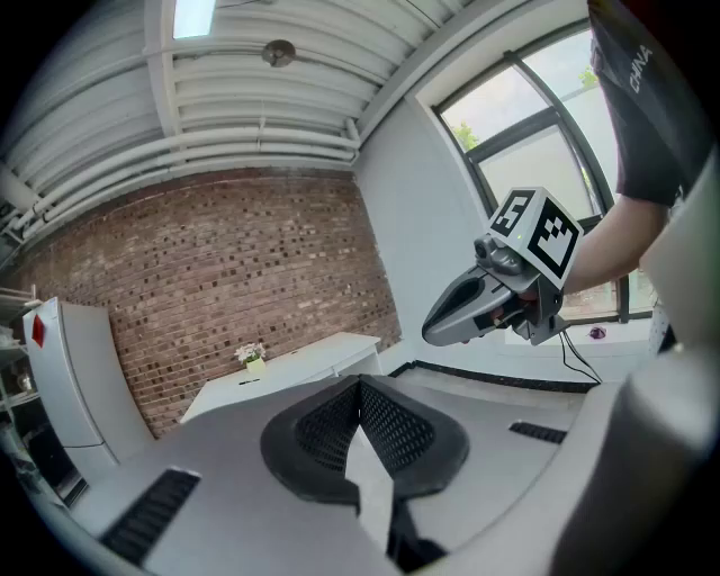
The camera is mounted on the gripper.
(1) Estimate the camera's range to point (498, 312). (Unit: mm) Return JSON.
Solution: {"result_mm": 138}
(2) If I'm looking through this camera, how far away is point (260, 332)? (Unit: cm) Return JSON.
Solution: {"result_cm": 125.5}
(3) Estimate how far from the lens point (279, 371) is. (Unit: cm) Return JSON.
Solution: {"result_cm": 95.6}
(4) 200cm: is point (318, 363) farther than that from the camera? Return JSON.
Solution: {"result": false}
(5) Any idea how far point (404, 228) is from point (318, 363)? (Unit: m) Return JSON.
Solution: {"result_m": 1.470}
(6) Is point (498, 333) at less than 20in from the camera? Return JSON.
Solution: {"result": false}
